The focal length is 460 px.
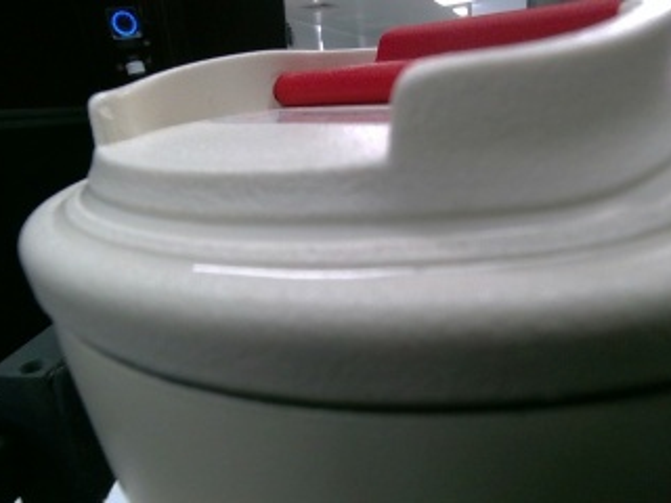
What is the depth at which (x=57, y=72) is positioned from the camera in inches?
43.36

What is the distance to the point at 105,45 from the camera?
3.870 ft

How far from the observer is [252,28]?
4.646 ft

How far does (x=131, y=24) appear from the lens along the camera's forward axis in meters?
1.216

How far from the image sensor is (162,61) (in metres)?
1.283

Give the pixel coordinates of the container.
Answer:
(424, 292)

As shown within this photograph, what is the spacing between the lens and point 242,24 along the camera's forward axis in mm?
1398

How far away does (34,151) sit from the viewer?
1080mm

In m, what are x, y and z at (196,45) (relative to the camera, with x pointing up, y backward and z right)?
(0.592, -1.325, -0.397)

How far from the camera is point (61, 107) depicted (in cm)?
111.4

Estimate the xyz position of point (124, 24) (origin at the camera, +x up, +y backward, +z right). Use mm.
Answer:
(589, -1205, -543)
